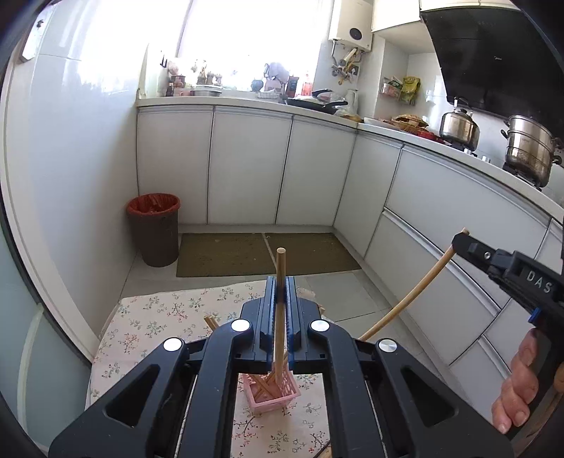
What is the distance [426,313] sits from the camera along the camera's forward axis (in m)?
0.697

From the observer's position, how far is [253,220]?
4.206 feet

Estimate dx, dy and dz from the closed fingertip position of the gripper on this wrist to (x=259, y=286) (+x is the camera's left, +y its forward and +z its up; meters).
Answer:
(0.062, 0.456, -0.121)

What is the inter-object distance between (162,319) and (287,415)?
35.1 cm

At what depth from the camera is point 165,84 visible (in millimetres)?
1069

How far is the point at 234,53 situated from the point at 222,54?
90mm

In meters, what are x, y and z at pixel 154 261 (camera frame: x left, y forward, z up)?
(0.622, 0.925, -0.152)

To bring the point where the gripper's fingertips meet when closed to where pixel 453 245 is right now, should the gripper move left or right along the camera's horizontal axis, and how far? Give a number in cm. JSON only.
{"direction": "right", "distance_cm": 14.6}

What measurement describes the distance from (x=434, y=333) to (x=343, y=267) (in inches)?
25.43

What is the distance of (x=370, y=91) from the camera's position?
4.340 feet

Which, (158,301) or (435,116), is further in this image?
(435,116)

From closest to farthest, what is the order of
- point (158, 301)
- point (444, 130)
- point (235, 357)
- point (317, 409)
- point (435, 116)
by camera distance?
point (235, 357) < point (317, 409) < point (158, 301) < point (444, 130) < point (435, 116)

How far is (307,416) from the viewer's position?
29.8cm

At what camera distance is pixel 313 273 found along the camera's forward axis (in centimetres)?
111.4

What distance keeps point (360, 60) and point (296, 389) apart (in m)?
2.053

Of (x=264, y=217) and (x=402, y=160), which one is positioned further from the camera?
(x=264, y=217)

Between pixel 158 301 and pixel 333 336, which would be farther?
pixel 158 301

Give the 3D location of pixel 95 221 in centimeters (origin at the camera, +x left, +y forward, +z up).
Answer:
(64.8, 54.9, 3.2)

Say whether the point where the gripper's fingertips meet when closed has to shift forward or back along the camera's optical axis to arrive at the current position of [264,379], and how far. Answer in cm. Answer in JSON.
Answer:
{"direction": "forward", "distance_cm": 18.1}

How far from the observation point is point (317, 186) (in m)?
1.266

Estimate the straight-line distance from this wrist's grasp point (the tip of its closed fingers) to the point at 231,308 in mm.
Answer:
428

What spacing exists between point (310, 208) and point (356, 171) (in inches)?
14.27

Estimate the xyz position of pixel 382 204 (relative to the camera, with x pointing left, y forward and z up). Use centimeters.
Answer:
(-49.6, 98.4, 12.5)

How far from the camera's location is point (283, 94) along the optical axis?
1316 millimetres

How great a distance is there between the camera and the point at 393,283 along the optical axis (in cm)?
91.0

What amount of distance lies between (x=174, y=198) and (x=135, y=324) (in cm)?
70.5

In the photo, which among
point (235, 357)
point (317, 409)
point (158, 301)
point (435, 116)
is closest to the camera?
point (235, 357)
